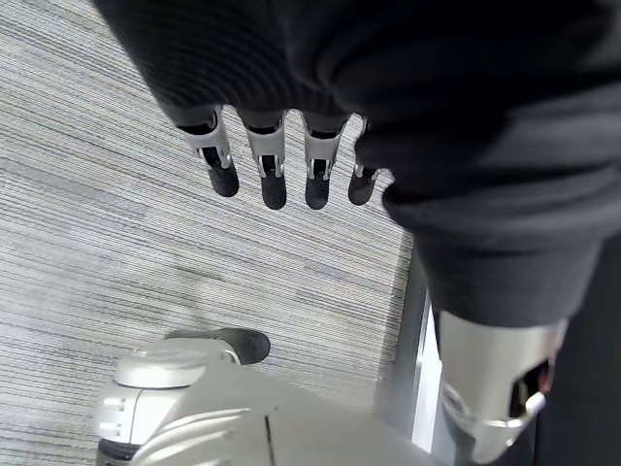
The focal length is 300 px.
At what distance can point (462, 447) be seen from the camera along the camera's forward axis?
0.086 m

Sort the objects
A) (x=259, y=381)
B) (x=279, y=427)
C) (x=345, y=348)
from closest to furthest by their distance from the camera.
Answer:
(x=279, y=427) → (x=259, y=381) → (x=345, y=348)

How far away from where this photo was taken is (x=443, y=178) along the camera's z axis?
2.06 inches

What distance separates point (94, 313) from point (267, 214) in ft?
1.028

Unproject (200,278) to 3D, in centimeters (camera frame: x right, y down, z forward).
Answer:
(-19.9, 4.7, 51.7)

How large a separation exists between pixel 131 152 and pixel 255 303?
324 mm

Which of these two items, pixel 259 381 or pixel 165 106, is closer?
pixel 165 106

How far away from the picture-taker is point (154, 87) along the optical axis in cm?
8.1

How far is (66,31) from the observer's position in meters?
0.485

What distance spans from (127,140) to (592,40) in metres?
0.598

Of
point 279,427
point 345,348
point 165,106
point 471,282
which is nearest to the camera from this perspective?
point 471,282

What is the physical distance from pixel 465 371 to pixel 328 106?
7.6cm

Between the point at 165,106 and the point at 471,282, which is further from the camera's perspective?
the point at 165,106

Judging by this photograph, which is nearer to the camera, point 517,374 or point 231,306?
point 517,374

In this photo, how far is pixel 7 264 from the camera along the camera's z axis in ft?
1.411

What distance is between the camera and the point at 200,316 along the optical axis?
1.673 feet

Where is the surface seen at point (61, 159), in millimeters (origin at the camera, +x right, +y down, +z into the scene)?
(-391, -139, 465)

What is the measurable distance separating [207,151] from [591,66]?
5.25 inches

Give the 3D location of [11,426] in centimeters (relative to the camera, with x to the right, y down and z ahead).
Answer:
(-42.4, 24.4, 41.2)

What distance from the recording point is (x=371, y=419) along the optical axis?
0.421 ft

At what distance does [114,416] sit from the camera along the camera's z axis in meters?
0.254

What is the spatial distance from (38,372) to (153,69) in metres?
0.550

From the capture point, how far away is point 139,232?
49.3cm
